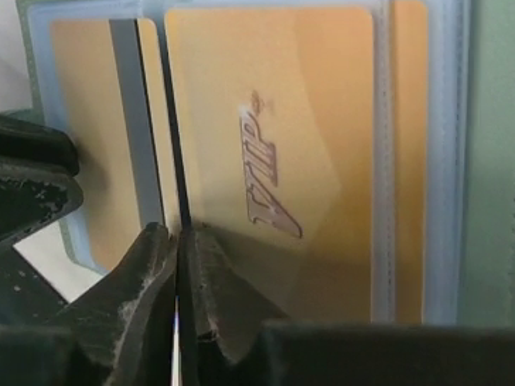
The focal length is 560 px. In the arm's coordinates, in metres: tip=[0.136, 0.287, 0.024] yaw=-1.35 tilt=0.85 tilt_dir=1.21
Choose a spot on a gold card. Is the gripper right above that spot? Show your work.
Gold card: at (270, 82)
Going straight down, the gripper lands at: (211, 218)
Error right in the picture: about 0.021 m
Error up in the picture: about 0.045 m
Picture right, in the arm's axes = (cos(yaw), sin(yaw)) = (cos(-1.35), sin(-1.35)) = (0.219, -0.976)
Picture up, in the arm's axes = (-sin(yaw), cos(yaw)) = (0.976, 0.219)
Move = error right * picture right + error up * picture up = 0.021 * (0.219, -0.976) + 0.045 * (0.976, 0.219) = (0.049, -0.011) m
Target = tip + move = (0.136, 0.287) + (0.049, -0.011) = (0.185, 0.276) m
Length of the move = sqrt(0.049^2 + (-0.011)^2) = 0.050 m
Lined up (within 0.02 m)? 0.050 >= 0.02, so no
